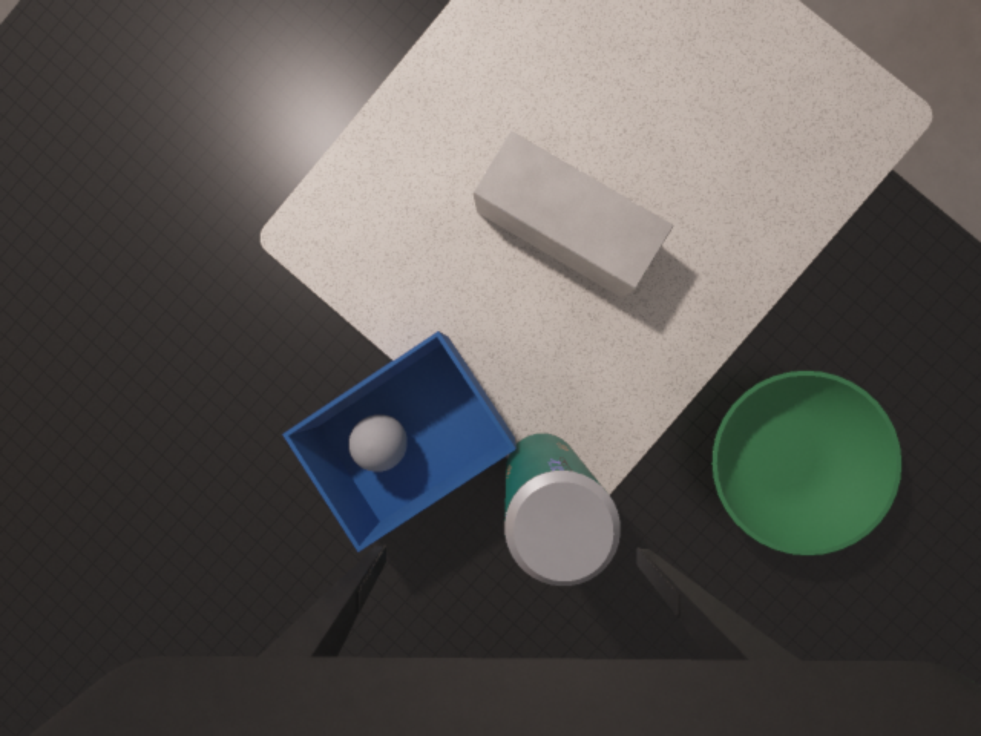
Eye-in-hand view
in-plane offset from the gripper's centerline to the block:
right: 46 millimetres and up: 169 millimetres
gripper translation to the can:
right: 23 millimetres, up: 1 millimetre and forward: 45 millimetres
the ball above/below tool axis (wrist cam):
up: 17 millimetres
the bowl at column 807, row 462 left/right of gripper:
right
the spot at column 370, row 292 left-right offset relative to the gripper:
left: 97 millimetres
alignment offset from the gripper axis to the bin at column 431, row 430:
left: 50 millimetres and up: 21 millimetres
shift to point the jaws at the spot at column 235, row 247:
left: 203 millimetres and up: 161 millimetres
